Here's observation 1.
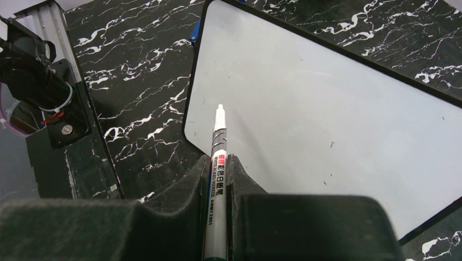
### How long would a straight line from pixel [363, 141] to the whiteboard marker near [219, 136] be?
146 millimetres

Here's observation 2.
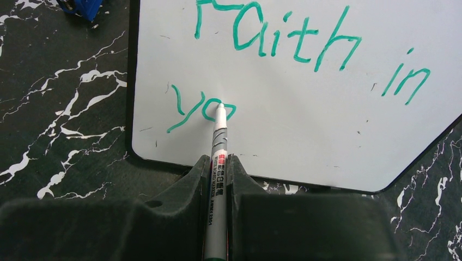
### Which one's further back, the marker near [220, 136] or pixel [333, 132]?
pixel [333, 132]

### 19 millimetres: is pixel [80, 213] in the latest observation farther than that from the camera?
yes

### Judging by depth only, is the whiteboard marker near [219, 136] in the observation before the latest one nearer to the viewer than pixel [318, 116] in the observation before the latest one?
yes

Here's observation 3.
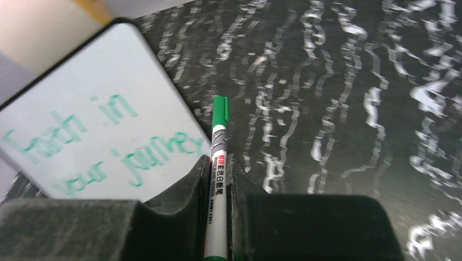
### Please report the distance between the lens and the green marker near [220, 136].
160 millimetres

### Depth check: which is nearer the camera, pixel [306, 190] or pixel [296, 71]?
pixel [306, 190]

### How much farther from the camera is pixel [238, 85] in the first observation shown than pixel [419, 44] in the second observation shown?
102 millimetres

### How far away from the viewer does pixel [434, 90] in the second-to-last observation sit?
198 millimetres

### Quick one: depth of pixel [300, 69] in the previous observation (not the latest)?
180 millimetres

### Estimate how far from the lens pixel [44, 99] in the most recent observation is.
282 millimetres

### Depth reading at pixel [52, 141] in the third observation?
312 millimetres

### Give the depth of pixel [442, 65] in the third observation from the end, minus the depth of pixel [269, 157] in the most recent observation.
96 millimetres

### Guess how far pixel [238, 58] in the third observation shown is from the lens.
417 millimetres

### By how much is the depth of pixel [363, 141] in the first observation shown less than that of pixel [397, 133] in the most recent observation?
33 millimetres

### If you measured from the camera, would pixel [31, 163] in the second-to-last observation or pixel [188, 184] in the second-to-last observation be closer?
pixel [188, 184] in the second-to-last observation

